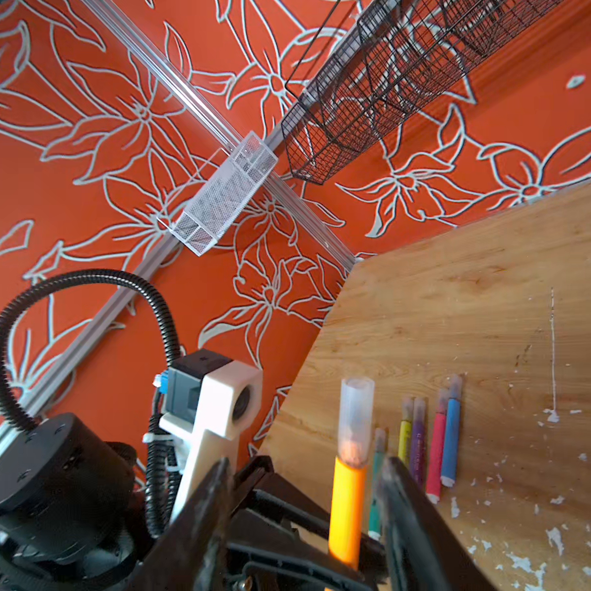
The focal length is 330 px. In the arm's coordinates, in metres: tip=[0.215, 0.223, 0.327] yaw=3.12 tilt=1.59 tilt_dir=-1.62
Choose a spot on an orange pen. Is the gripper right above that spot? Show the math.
Orange pen: at (348, 506)
Spot straight below the gripper: below the picture
Gap right in the picture: about -0.033 m
Gap up in the picture: about 0.033 m
Picture right, in the arm's axes = (cos(yaw), sin(yaw)) = (cos(3.12), sin(3.12)) = (-1.000, 0.022)
Picture up, in the arm's axes = (-sin(yaw), cos(yaw)) = (-0.022, -1.000)
Move = gap right * picture right + gap up * picture up = -0.033 * (-1.000, 0.022) + 0.033 * (-0.022, -1.000) = (0.032, -0.034) m
Goal = tip + move = (0.215, 0.223) + (0.032, -0.034) = (0.247, 0.189) m
Distance to move = sqrt(0.032^2 + (-0.034)^2) = 0.047 m
Lined up (within 0.02 m)? 0.047 >= 0.02, so no
